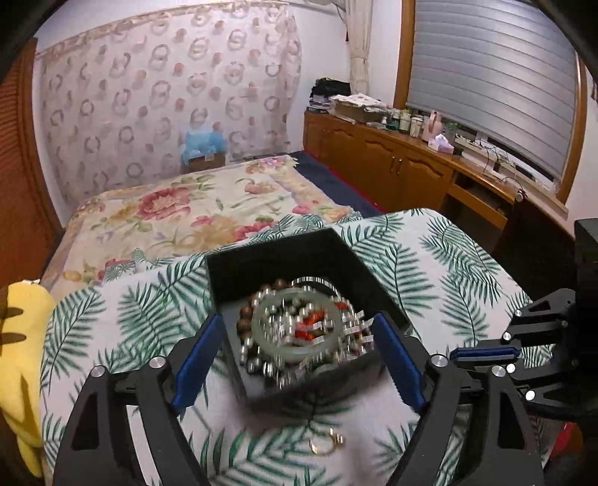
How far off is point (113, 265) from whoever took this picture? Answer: 58.3 cm.
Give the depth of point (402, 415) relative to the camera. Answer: 14.2 cm.
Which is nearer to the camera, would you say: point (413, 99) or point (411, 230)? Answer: Point (411, 230).
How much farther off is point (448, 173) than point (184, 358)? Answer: 94.4 cm.
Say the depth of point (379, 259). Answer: 28.4 cm.
